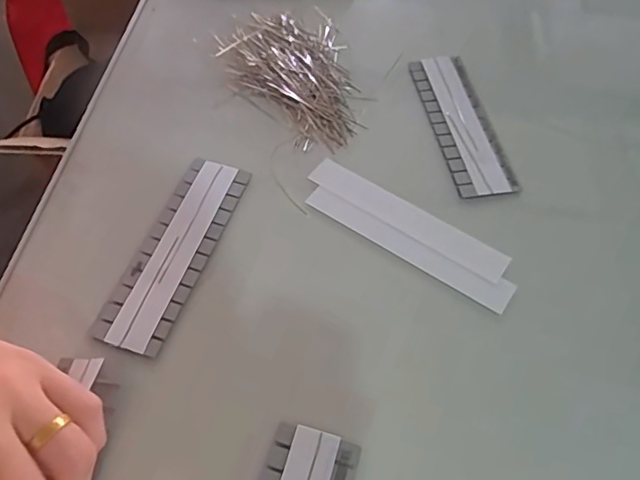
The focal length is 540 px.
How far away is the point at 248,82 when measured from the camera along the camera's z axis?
0.372 m

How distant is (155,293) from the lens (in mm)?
282

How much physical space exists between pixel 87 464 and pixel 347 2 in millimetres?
380

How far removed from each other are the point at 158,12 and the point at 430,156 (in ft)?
0.804

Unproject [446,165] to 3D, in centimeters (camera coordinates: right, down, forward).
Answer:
(7.9, -4.6, 33.6)

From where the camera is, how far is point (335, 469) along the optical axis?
237mm

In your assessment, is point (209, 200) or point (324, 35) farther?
point (324, 35)

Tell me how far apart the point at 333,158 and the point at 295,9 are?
0.153m

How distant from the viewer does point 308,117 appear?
0.352m

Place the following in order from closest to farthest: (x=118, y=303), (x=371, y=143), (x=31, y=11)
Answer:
(x=118, y=303) → (x=371, y=143) → (x=31, y=11)

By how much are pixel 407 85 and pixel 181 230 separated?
0.188 metres

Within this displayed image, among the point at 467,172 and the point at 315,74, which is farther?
the point at 315,74

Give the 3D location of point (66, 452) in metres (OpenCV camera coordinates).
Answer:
(-0.097, 0.081, 0.206)

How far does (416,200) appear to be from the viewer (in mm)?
320

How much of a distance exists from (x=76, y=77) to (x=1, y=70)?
110.6cm

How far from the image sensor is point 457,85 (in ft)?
1.226

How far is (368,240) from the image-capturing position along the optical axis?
305mm

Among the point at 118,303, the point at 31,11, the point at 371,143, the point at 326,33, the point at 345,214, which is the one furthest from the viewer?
the point at 31,11

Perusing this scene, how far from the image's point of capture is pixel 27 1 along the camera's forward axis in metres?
1.021

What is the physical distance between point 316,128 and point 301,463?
0.203 meters

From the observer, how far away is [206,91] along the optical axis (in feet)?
1.231

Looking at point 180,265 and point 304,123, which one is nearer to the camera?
point 180,265

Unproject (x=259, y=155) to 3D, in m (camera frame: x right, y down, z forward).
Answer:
(-0.038, -0.053, 0.336)
